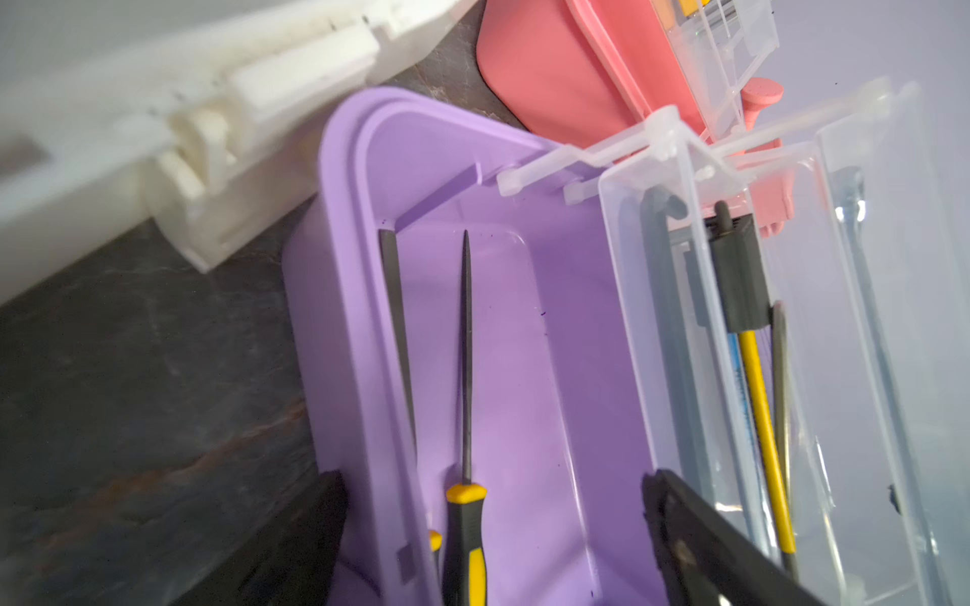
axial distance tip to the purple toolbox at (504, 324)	3.8 inches
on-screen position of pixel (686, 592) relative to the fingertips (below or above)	below
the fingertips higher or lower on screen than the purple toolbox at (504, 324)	lower
